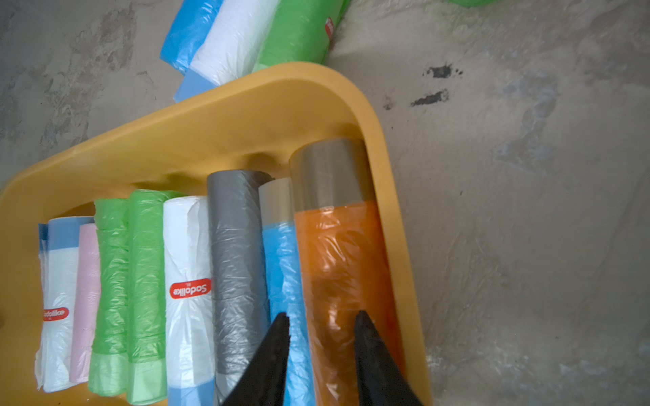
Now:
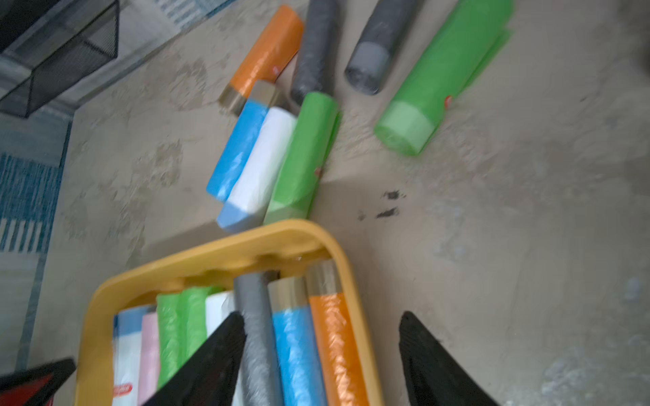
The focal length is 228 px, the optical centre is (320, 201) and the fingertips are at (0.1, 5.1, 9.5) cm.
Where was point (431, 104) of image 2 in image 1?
out of view
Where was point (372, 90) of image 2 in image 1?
out of view
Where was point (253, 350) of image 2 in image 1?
[231, 276]
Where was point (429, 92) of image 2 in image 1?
out of view
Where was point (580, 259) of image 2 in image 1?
out of view
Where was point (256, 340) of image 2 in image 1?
[237, 262]
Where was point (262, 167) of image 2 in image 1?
[244, 16]
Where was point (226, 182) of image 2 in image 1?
[189, 42]
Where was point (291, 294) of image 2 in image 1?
[290, 200]
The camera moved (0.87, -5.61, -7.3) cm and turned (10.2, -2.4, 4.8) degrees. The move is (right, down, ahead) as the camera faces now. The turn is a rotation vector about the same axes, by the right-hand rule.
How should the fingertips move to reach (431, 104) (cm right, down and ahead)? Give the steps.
Match in image 1: out of view, so can't triangulate
Depth ≈ 20.7 cm
Right of the camera ≈ 10.1 cm
Down from the camera ≈ -8.2 cm
Offset = (right, down, depth) - fingertips = (10.1, -8.2, 20.7) - (0.1, 5.1, 9.5) = (10.0, -13.3, 11.2) cm
Between the fingers? no
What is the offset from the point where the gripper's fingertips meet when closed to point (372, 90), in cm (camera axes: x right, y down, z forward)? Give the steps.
Match in image 1: out of view, so can't triangulate
Depth ≈ 26.4 cm
Right of the camera ≈ 6.0 cm
Down from the camera ≈ -12.0 cm
Offset = (right, down, depth) - fingertips = (6.0, -12.0, 26.4) - (0.1, 5.1, 9.5) = (5.9, -17.1, 16.9) cm
Between the fingers? no
